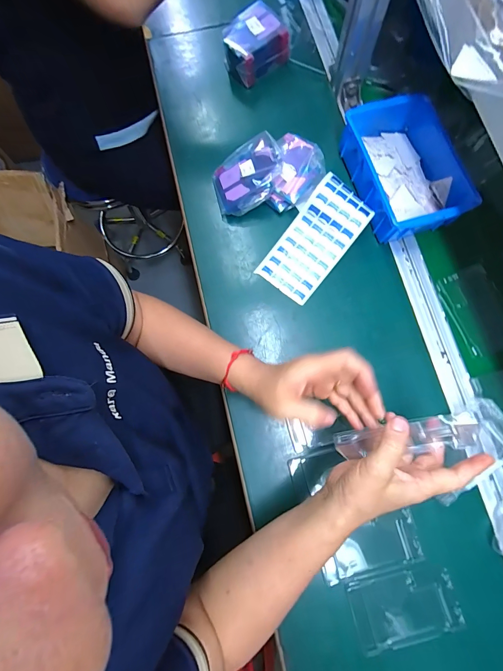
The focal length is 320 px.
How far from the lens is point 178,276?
1.288 meters

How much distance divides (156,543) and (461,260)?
1.746 feet

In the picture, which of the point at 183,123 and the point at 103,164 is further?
the point at 103,164

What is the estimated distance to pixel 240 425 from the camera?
0.450m

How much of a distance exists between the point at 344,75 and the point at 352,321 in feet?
1.309

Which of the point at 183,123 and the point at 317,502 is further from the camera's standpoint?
the point at 183,123

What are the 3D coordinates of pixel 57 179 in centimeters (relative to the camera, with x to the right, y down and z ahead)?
(-48.0, -38.6, 80.3)

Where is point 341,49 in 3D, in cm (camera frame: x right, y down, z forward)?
(13.8, -44.1, 49.9)

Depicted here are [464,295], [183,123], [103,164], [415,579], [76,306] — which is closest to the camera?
[76,306]

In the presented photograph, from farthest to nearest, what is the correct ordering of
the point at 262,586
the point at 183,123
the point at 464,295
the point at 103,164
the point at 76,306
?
the point at 103,164 > the point at 183,123 > the point at 464,295 > the point at 262,586 > the point at 76,306

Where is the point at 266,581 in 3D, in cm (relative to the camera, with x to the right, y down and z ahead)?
(1.5, 24.4, 32.1)

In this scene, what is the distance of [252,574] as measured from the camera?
13.20 inches

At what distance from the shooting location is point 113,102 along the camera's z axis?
2.284 feet

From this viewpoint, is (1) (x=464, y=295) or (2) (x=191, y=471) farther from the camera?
(1) (x=464, y=295)

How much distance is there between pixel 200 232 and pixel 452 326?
0.405m

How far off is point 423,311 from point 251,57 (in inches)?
19.00

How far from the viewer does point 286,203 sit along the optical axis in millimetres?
503

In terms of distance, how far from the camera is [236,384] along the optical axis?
0.375 meters

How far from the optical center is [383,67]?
570 millimetres

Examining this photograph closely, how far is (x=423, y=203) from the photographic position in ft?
1.615

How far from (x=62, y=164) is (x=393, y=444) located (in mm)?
885

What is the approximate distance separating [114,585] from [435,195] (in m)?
0.608

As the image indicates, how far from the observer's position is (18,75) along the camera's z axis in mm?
608
